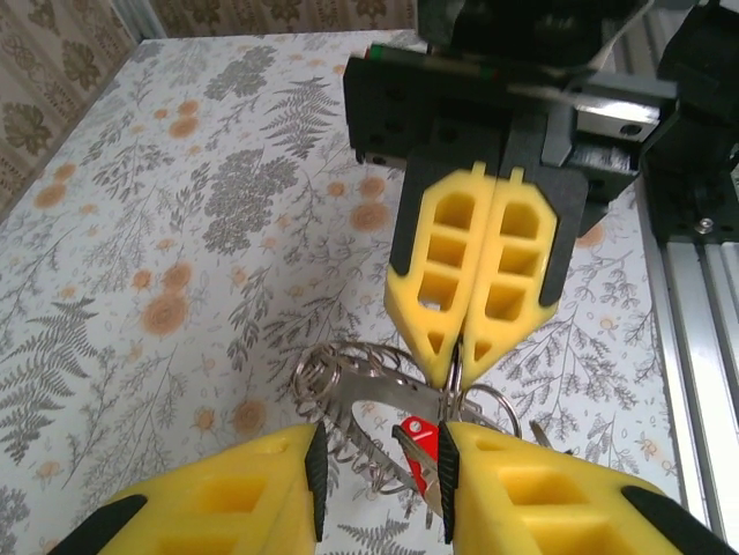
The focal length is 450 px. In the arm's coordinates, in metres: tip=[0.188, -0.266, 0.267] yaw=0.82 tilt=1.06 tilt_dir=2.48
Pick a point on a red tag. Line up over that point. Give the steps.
Red tag: pixel (423, 444)
Where the gripper would land: (438, 542)
Gap right in the image: about 0.005 m, after correcting for the viewing angle (in raw pixels, the point is left of the landing spot)
Gap up in the image: about 0.013 m
Image right, in the arm's axes = (cos(yaw), sin(yaw)) = (cos(0.82), sin(0.82)) = (0.682, 0.731)
Image up, in the arm's axes = (-sin(yaw), cos(yaw)) = (-0.731, 0.682)
Move = gap right * image right + gap up * image up = 0.005 * (0.682, 0.731) + 0.013 * (-0.731, 0.682) = (-0.006, 0.013) m
Goal = tip + move = (0.188, -0.266) + (-0.006, 0.013) = (0.182, -0.253) m
Length of the move = sqrt((-0.006)^2 + 0.013^2) = 0.014 m
Already lined up (within 0.02 m)? 0.014 < 0.02, so yes
